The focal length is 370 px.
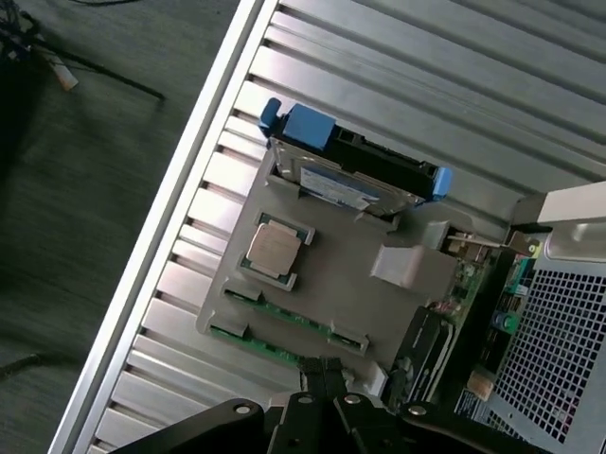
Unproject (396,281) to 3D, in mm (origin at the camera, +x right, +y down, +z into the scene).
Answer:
(72, 38, 285)

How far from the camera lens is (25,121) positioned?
1239 mm

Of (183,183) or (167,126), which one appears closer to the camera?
(183,183)

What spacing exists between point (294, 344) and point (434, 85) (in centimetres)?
29.9

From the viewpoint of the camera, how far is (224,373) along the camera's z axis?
1.218 ft

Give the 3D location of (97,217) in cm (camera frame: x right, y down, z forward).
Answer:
(-67.6, -4.7, 122.0)

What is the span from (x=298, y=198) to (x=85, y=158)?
3.747 ft

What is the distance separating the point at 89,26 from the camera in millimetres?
1257

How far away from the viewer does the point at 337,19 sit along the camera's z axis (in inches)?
15.13

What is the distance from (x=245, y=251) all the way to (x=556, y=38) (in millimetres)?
390

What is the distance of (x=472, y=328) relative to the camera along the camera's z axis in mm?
365

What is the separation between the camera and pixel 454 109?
1.251ft

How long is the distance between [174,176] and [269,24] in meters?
0.186

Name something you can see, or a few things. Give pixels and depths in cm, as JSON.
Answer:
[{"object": "case", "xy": [559, 340], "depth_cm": 26.5}, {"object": "tabletop", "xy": [427, 86], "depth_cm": 38.2}]

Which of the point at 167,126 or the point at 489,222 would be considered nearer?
the point at 489,222

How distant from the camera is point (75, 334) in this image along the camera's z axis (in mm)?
1197

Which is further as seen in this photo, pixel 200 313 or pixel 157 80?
pixel 157 80

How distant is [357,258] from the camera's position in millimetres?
368
